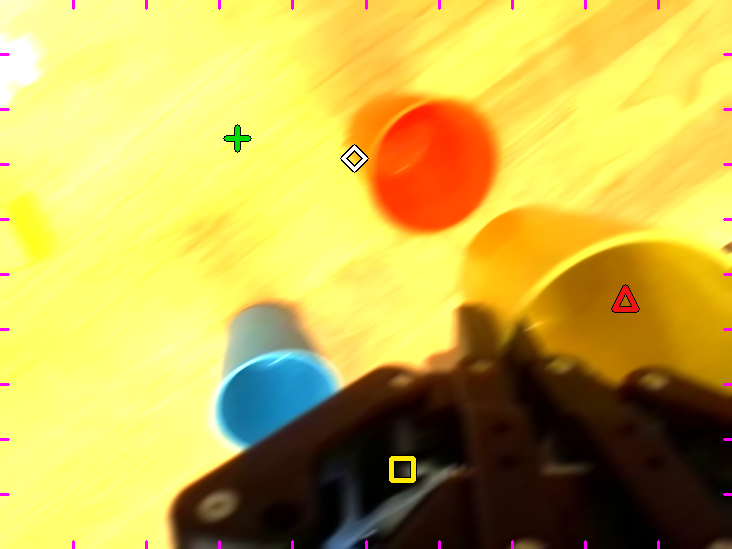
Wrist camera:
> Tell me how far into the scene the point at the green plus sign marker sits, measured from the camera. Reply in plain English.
Close to 354 millimetres.
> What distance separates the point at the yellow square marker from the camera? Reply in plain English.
It's roughly 123 millimetres from the lens.
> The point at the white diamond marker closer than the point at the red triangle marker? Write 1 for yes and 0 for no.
0
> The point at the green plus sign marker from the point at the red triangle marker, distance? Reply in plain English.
Around 252 millimetres.
